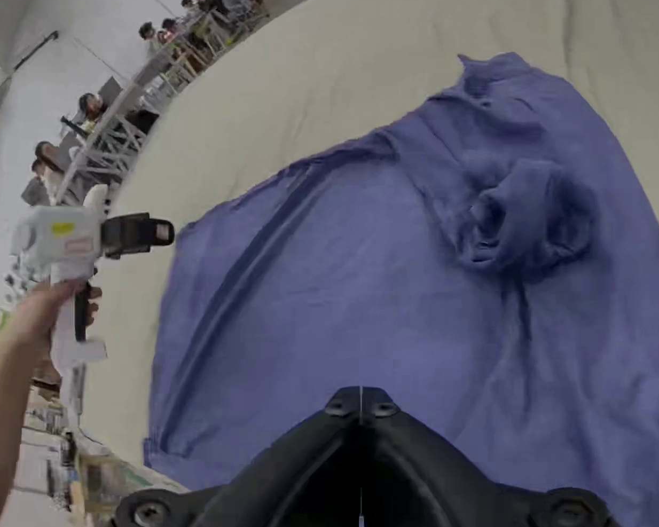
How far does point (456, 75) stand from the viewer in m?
0.286

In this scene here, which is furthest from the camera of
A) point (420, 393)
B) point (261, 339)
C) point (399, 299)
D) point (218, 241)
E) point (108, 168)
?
point (108, 168)

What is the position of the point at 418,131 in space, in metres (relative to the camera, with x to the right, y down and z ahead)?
(0.082, -0.123, 0.257)

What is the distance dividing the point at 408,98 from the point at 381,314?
25.3 centimetres

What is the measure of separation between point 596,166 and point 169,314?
0.525 m

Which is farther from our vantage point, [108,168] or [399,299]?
[108,168]

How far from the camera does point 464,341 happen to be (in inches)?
7.24

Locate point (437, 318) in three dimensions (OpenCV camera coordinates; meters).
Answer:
(0.075, 0.039, 0.201)

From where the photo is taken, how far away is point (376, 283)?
0.792ft

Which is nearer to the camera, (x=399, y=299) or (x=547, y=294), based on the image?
(x=547, y=294)

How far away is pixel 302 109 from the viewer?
0.431 metres

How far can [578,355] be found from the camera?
0.453 feet

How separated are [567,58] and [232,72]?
3.002 feet

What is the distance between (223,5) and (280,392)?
15.983 feet

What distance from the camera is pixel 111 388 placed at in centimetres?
45.7

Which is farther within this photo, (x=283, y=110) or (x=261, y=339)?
(x=283, y=110)

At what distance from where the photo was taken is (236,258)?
35.9 centimetres

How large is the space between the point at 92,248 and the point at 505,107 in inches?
18.75

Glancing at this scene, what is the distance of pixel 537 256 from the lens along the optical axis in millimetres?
170

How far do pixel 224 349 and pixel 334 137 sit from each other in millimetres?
278

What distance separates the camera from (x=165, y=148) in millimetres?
835

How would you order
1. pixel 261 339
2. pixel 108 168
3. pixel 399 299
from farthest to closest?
pixel 108 168, pixel 261 339, pixel 399 299

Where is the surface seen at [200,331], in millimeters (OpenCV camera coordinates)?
(-153, 80, 336)
